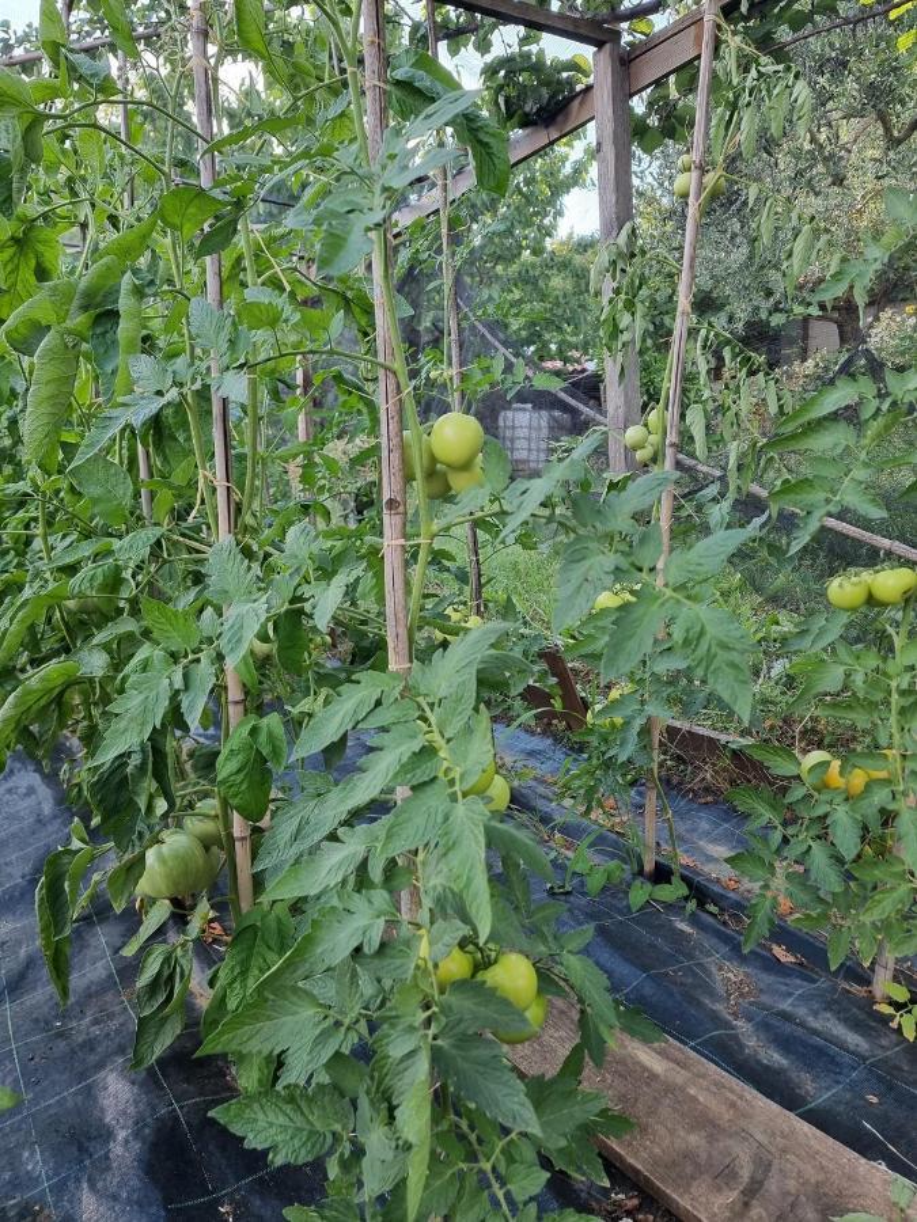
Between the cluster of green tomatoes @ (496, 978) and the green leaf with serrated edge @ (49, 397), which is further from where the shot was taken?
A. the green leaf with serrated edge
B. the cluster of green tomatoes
A. the green leaf with serrated edge
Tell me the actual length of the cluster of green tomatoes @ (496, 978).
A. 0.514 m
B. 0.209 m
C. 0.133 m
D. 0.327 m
C. 0.133 m
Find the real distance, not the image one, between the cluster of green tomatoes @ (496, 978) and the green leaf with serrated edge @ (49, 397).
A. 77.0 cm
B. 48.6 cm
A. 77.0 cm
